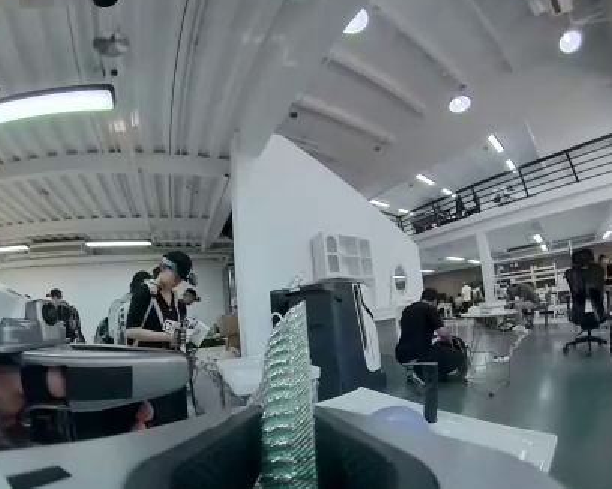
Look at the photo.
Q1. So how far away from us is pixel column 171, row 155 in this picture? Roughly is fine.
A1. about 2.1 m

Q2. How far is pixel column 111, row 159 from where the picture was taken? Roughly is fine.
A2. about 1.8 m

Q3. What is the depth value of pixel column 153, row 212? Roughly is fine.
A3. about 3.2 m

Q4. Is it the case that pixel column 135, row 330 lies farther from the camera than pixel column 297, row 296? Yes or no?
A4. no

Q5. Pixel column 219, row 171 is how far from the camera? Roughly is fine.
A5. about 2.4 m

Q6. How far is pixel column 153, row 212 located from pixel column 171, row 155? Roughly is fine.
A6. about 1.5 m

